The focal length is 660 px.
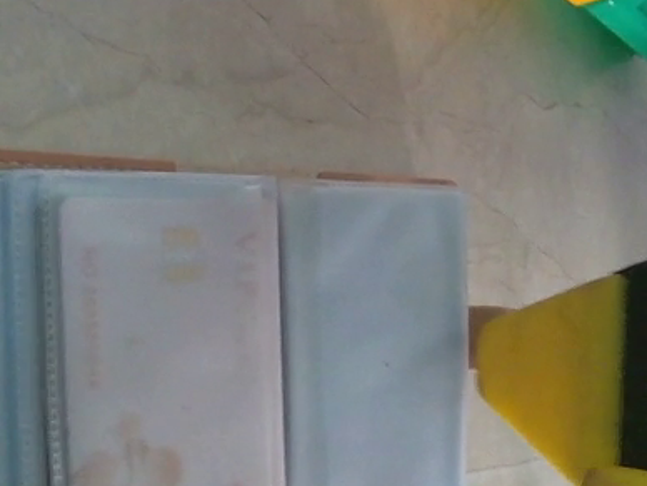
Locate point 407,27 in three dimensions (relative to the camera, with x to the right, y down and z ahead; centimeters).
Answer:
(2.7, -6.9, 21.3)

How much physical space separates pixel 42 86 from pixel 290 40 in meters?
0.071

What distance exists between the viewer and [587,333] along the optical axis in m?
0.103

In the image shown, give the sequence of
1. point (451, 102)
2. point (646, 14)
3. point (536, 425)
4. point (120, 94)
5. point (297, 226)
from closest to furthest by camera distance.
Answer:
point (536, 425) → point (120, 94) → point (297, 226) → point (451, 102) → point (646, 14)

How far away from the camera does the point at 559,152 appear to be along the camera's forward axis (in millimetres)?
281

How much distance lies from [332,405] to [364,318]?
2.4cm

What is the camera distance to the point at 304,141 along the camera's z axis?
0.181 metres

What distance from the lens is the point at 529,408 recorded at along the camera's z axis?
0.373 ft

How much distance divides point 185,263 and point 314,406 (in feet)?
0.178

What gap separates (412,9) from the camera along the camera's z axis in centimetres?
21.5

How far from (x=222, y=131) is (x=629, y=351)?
104 millimetres

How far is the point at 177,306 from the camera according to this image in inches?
5.40

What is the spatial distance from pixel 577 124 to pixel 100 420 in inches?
9.61

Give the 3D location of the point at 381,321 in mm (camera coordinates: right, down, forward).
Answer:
(15, 21, 180)

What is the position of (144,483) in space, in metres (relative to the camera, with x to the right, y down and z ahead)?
(-0.037, 0.049, 0.130)

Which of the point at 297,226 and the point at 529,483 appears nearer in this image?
the point at 297,226

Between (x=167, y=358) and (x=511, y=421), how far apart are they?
6.9 cm

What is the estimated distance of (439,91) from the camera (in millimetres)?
224

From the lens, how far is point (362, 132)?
0.197 meters

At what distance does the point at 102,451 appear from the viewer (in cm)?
12.4

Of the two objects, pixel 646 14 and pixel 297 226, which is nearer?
pixel 297 226

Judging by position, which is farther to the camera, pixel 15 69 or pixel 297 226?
pixel 297 226

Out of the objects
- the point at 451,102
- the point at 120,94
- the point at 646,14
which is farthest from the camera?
the point at 646,14
